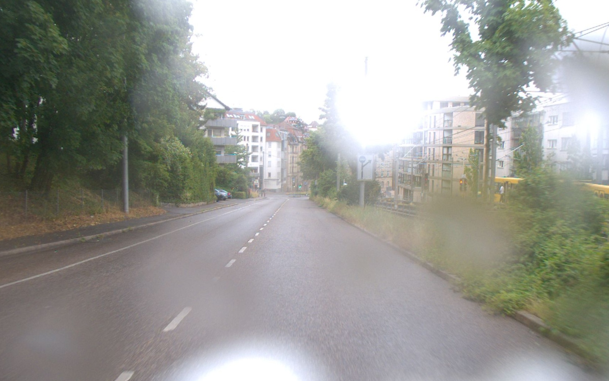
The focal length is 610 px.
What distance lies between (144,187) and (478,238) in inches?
1138

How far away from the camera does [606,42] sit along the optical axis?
61.8 feet

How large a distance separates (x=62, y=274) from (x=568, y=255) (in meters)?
8.76

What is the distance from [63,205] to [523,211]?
773 inches

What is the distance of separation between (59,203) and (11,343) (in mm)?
19655

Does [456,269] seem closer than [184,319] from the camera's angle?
No

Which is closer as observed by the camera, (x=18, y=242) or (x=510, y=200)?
(x=510, y=200)

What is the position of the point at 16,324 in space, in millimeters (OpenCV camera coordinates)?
(-3307, 1465, 7119)

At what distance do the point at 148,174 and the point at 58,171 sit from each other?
9032mm

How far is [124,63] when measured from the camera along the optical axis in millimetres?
20429

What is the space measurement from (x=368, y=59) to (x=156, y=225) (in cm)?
1626

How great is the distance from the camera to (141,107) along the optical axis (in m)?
22.1

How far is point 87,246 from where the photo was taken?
55.9 ft

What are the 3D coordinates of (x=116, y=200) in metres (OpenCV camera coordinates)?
(-9.83, 0.51, 32.25)

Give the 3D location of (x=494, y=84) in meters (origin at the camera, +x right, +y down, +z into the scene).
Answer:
(3.57, -1.91, 11.36)

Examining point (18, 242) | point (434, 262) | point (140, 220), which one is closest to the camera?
point (434, 262)

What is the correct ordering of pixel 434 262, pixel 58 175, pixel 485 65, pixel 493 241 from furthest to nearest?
pixel 58 175 → pixel 434 262 → pixel 485 65 → pixel 493 241

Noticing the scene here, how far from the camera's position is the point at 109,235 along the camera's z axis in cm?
2096

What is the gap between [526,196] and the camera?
10.4 meters

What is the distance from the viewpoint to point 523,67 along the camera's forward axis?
1176cm

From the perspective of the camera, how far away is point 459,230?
1385cm

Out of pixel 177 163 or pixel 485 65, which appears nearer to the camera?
pixel 485 65

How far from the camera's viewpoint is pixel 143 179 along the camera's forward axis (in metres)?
33.3
